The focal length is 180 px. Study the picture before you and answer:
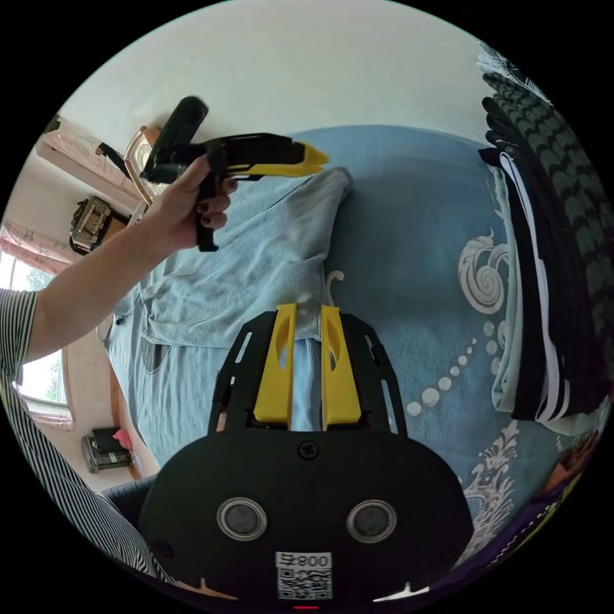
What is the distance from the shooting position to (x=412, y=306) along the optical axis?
206mm

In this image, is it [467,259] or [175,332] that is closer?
[467,259]

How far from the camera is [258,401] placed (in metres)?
0.06

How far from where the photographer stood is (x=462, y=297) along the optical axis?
7.15 inches

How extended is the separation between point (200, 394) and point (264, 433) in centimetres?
35.3

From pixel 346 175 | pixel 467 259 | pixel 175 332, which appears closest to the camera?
pixel 467 259

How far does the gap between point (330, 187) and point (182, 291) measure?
41.2cm

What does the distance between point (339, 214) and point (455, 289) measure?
0.21 meters

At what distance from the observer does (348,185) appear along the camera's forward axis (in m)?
0.26

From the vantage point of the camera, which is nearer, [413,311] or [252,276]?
[413,311]

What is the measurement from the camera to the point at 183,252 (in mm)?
447

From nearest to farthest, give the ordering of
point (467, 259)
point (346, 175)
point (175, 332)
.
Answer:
point (467, 259) < point (346, 175) < point (175, 332)

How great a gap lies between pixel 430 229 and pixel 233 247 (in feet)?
1.18

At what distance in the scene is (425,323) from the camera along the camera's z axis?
197 mm

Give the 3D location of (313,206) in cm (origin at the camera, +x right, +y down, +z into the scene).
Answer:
(0.4, -17.2, 26.1)

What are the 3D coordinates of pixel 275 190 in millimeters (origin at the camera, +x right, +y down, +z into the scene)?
(-77, -265, 335)

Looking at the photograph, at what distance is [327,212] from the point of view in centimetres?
24.5

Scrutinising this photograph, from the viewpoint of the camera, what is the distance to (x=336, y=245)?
0.26 m

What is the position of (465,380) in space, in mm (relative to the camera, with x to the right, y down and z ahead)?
(188, 82, 162)

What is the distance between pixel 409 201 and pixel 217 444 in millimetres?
344

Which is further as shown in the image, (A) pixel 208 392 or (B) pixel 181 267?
(B) pixel 181 267

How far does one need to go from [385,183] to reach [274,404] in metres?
0.35

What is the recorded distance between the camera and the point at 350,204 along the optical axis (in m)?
0.27
